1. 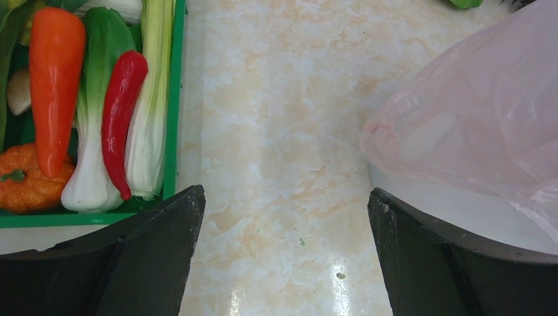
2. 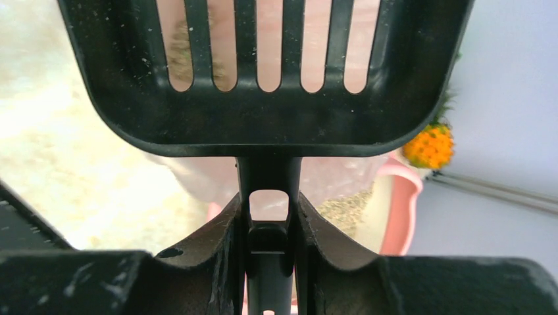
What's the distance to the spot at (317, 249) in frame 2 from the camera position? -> about 3.1 inches
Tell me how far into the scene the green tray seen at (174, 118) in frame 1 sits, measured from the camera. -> about 13.1 inches
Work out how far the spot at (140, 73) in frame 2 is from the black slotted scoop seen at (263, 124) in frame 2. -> about 1.8 inches
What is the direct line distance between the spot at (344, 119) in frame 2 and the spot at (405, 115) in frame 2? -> about 0.8 inches
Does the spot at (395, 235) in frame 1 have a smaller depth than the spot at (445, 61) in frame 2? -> no
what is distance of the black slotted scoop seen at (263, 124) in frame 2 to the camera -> about 3.7 inches
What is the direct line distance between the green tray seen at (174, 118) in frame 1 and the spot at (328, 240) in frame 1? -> about 10.0 inches
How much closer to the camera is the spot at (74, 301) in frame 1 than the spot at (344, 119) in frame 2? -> 1.5 inches
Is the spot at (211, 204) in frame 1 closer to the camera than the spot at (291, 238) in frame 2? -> no
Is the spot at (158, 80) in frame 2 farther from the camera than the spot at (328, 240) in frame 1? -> no
